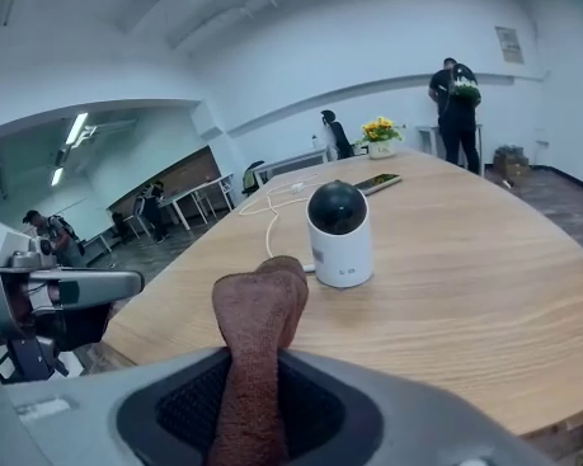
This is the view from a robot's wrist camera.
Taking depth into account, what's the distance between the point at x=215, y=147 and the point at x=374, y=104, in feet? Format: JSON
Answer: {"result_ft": 8.9}
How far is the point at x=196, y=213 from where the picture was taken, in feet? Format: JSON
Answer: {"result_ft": 13.9}
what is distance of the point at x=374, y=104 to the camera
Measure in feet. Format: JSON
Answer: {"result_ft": 8.4}
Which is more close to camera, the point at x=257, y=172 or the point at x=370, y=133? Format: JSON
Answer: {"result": "point at x=370, y=133"}
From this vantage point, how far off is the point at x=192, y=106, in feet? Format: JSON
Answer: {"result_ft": 8.8}
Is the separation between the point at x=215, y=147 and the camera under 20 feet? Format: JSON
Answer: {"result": true}
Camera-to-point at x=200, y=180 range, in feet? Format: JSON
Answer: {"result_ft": 12.3}
